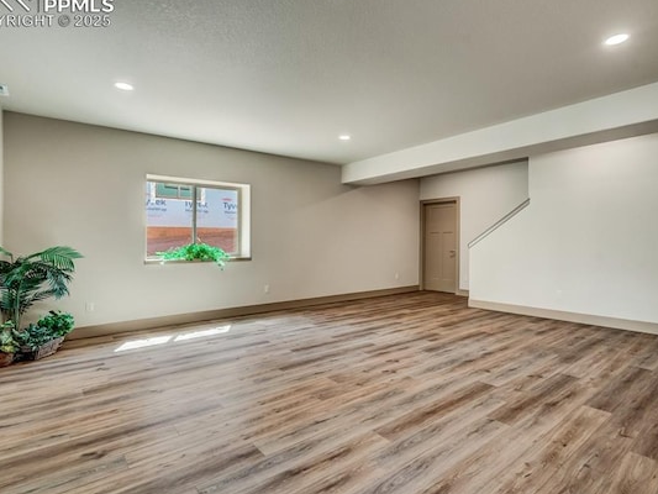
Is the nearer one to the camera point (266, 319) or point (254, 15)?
point (254, 15)

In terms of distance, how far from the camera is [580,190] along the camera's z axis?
5132 mm

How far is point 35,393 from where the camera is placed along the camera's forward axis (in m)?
3.14

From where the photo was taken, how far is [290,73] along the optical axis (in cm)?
327

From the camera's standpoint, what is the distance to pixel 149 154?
5.27m

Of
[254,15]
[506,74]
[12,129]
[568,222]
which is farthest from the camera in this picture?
[568,222]

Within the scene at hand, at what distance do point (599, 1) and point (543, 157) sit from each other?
388cm

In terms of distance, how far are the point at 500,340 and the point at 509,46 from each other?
3.29 metres

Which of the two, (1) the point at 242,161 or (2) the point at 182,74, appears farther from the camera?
(1) the point at 242,161

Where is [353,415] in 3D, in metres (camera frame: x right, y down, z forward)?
(0.19, 1.21, 2.52)

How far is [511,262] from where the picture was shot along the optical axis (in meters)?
5.92

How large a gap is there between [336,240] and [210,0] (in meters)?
5.20

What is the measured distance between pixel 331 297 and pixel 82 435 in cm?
502

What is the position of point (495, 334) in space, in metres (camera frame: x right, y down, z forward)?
(2.26, 1.17, 4.58)

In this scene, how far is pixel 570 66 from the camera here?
2.98m

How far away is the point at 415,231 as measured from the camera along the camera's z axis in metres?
8.62

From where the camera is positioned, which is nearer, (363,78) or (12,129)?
(363,78)

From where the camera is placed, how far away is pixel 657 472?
1778mm

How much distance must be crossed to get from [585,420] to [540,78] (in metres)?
2.97

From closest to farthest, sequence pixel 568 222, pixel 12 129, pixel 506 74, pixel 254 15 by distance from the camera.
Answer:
1. pixel 254 15
2. pixel 506 74
3. pixel 12 129
4. pixel 568 222

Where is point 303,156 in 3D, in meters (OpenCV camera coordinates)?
(-0.45, -1.65, 6.44)

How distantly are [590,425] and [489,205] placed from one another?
564cm

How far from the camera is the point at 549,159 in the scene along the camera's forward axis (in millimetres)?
5493
